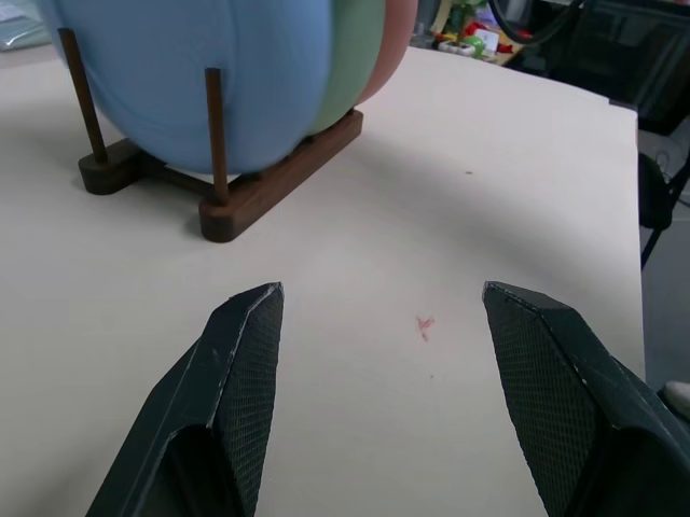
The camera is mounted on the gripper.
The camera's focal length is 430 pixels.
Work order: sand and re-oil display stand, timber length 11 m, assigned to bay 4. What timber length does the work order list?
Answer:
The work order lists a timber length of 11 m.
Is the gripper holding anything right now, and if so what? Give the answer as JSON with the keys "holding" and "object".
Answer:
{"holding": false, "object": null}
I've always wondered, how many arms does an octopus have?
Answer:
An octopus has eight arms.
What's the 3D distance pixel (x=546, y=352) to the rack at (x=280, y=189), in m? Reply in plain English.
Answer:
It comes to 0.240 meters.
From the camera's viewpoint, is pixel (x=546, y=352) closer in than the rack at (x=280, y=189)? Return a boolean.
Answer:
true
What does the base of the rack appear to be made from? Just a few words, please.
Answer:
Dark brown wood
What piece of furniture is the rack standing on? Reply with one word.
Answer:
Table
